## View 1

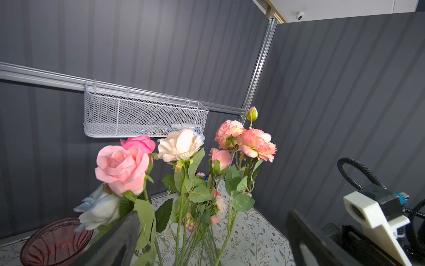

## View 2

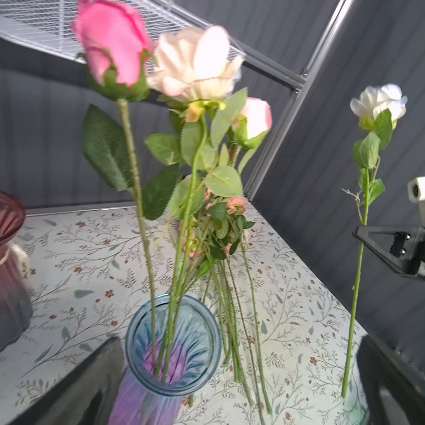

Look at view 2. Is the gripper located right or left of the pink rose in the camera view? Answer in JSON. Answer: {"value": "right"}
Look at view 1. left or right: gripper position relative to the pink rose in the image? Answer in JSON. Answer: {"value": "right"}
